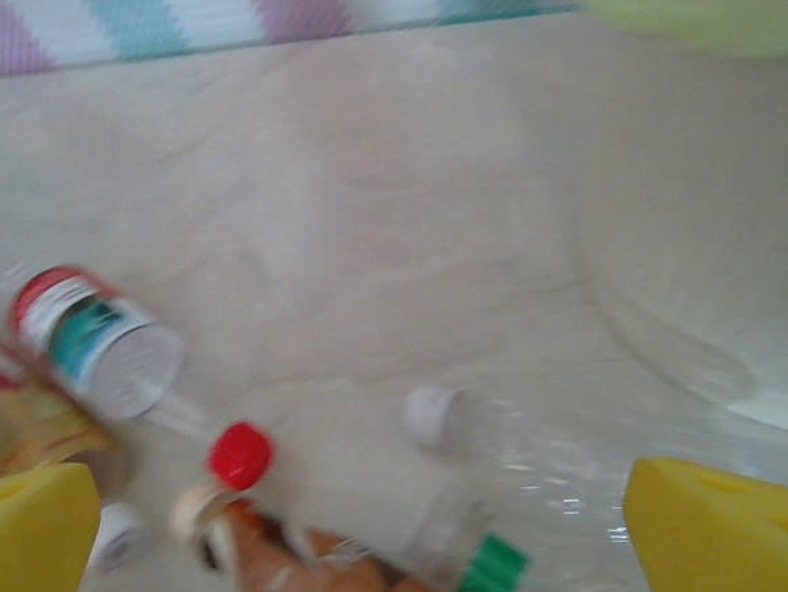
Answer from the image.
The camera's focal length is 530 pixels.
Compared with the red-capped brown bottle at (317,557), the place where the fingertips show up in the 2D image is higher.
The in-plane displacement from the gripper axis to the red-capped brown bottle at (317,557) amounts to 1.6 cm to the left and 12.8 cm down.
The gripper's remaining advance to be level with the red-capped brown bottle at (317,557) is 8.2 cm.
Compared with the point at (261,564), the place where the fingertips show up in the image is higher.
